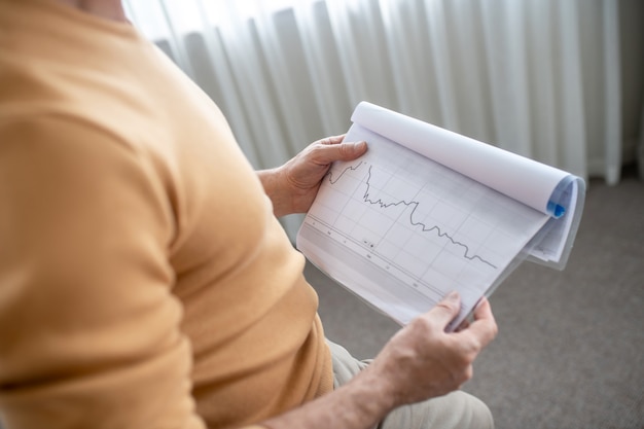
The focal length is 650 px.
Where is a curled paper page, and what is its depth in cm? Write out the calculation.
Location: (470, 157)
Endpoints: (355, 110), (565, 203)
Size in pixels = √((565 − 355)² + (203 − 110)²) = 230 px
Actual size ≈ 22.0 cm
Distance from the camera = focal length × actual size / size in pixels = 650 × 22.0 / 230 = 62.2 cm
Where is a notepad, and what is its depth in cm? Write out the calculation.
Location: (434, 215)
Endpoints: (305, 219), (580, 213)
Size in pixels = √((580 − 305)² + (219 − 213)²) = 275 px
Actual size ≈ 26.4 cm
Distance from the camera = focal length × actual size / size in pixels = 650 × 26.4 / 275 = 62.4 cm
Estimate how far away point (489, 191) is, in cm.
61.7
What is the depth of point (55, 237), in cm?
39.9
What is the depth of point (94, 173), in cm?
41.0
